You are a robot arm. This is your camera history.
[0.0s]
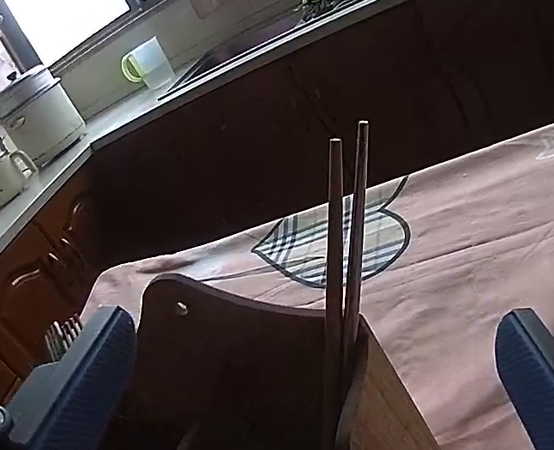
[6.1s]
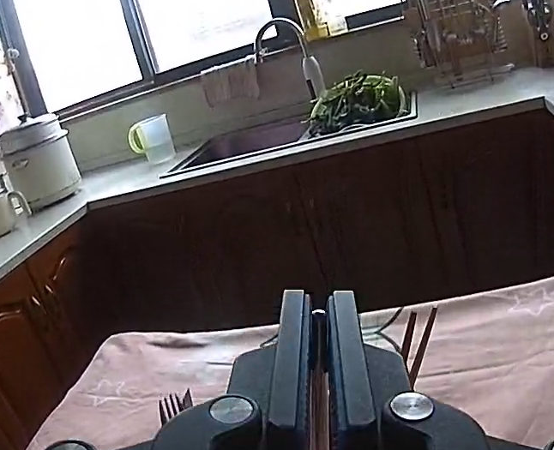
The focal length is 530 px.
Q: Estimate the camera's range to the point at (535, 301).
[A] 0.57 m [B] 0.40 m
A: A
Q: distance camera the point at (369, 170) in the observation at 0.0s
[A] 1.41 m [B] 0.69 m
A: A
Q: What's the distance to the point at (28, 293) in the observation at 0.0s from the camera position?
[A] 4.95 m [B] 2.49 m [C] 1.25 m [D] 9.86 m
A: C
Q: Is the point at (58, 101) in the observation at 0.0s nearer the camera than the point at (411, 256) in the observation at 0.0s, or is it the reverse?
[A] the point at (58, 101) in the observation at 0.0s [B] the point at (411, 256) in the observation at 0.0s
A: B
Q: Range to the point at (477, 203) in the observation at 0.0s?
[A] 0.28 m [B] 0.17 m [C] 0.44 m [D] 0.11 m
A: C
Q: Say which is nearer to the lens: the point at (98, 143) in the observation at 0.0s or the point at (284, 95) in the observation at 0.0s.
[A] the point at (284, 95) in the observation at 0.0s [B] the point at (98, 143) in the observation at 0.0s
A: A
